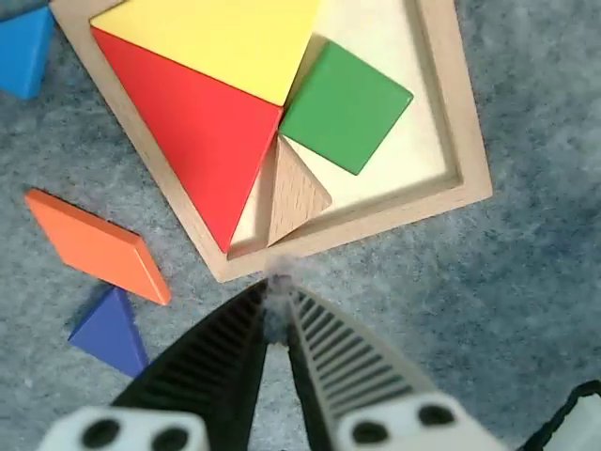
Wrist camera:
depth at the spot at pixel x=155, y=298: 7.9 in
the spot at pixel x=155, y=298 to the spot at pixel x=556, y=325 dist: 7.5 in
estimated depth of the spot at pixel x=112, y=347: 8.6 in
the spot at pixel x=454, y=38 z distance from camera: 5.4 in
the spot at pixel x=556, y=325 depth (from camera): 7.9 in
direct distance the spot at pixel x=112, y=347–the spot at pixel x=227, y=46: 6.3 in
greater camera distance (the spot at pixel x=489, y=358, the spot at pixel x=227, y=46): the spot at pixel x=489, y=358
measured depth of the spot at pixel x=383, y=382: 3.3 in
